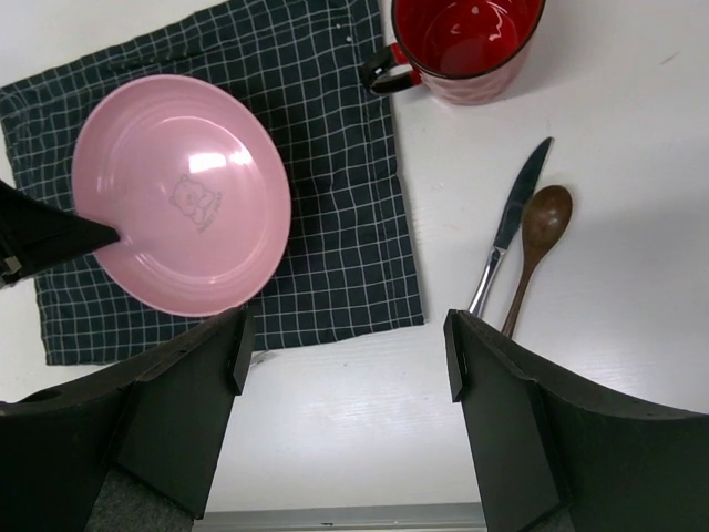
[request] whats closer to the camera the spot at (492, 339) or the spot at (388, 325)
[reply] the spot at (492, 339)
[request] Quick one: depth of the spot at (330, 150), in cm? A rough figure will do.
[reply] 36 cm
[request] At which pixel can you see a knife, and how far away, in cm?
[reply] (507, 227), 34 cm
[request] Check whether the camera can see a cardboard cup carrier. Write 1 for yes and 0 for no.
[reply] 0
